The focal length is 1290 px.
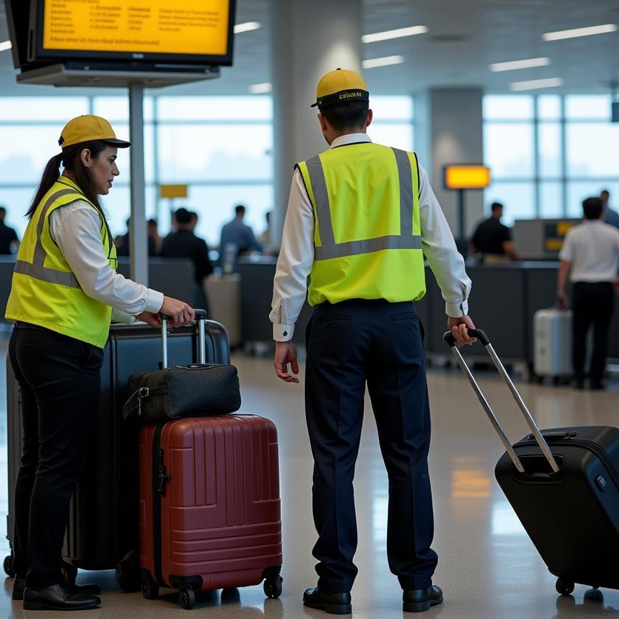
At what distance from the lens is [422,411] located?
4.25 metres

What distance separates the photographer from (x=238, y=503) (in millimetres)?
4290

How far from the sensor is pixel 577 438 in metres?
4.16

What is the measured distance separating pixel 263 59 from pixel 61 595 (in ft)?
55.2

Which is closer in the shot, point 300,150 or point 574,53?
point 300,150

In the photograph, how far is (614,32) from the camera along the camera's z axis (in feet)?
60.1

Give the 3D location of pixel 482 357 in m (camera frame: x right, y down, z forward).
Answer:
(1.70, 0.47, 12.68)

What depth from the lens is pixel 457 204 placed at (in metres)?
25.7

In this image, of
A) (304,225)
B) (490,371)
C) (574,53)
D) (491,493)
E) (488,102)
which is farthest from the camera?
(488,102)

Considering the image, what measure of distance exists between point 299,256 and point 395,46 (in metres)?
15.9

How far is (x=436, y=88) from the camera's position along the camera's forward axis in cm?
2549

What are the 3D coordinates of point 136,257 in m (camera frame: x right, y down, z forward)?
(-0.87, -0.26, 6.47)

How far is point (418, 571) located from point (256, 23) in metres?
13.4

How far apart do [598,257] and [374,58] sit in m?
11.0

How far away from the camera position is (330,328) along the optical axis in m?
4.15

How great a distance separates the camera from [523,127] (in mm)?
28067

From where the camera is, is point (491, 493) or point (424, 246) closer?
point (424, 246)

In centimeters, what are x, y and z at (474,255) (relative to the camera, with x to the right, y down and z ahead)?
(205, -68, 1616)

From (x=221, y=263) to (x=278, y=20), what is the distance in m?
4.73

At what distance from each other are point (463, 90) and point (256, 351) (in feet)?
40.4

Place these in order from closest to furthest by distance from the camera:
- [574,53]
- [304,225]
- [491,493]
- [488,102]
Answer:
[304,225], [491,493], [574,53], [488,102]

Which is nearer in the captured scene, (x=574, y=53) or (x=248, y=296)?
(x=248, y=296)

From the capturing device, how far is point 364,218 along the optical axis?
4181mm
